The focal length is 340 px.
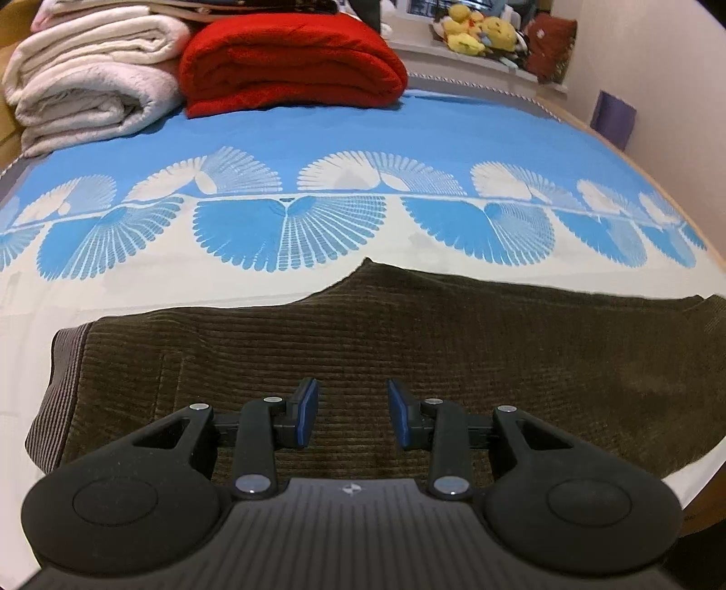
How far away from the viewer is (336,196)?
18.72 inches

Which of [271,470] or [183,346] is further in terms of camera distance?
[183,346]

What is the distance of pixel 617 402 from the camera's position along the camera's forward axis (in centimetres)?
26.6

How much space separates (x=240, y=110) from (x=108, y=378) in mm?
740

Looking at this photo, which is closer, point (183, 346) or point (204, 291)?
point (183, 346)

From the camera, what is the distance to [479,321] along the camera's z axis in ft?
0.979

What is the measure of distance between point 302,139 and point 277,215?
10.61 inches

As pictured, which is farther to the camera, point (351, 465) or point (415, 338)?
point (415, 338)

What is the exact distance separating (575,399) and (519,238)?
269 millimetres

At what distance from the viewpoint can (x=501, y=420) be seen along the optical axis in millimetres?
86

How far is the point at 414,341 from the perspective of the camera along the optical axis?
10.89 inches

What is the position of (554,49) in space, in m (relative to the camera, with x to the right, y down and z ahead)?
(0.904, -1.145, 0.986)

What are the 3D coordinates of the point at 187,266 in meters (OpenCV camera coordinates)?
(-0.195, -0.042, 0.359)

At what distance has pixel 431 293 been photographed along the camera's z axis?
0.306 m

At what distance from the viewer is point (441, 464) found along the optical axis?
0.218ft

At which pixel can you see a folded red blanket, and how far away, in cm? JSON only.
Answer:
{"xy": [290, 59], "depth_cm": 61.8}

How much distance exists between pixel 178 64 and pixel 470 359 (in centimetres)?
92.3

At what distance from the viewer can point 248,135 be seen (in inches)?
23.87
